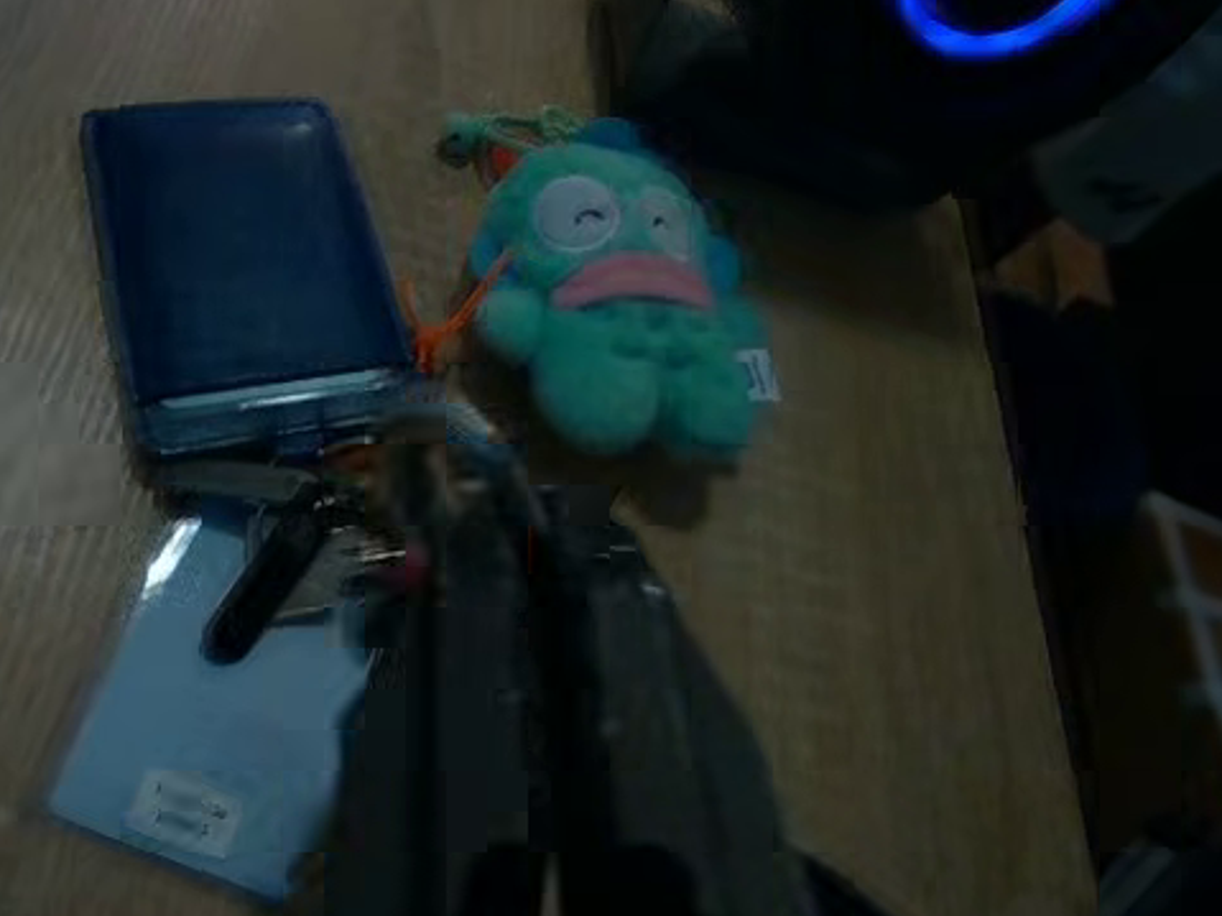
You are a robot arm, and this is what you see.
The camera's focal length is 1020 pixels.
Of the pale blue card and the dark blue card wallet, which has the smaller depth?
pale blue card
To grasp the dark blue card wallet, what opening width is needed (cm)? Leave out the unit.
7.0
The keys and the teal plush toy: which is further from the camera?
teal plush toy
